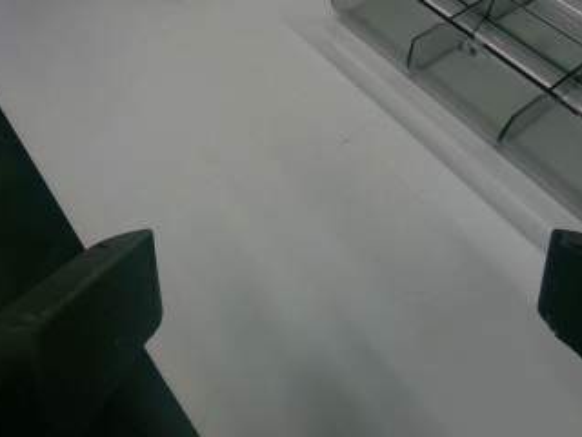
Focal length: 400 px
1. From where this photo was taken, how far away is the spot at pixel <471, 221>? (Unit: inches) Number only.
6.5
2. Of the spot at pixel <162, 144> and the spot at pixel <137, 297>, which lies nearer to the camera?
spot at pixel <137, 297>
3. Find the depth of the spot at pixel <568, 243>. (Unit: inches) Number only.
3.1
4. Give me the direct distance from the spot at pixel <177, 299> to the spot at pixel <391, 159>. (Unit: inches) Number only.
4.4
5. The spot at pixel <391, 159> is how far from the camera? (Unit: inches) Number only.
7.1
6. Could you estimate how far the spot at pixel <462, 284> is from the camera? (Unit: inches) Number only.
6.0
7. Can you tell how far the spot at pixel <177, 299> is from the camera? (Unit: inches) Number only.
6.1
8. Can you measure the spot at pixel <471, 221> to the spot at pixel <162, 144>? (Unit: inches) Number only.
5.7
